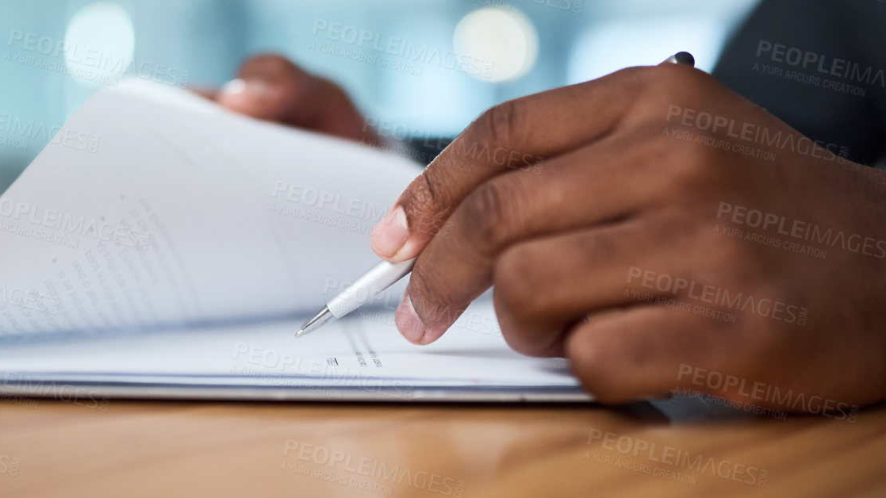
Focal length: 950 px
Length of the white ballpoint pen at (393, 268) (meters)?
0.136

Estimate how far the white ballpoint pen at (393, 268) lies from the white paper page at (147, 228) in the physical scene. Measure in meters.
0.071

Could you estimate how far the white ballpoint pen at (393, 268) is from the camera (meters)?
0.268

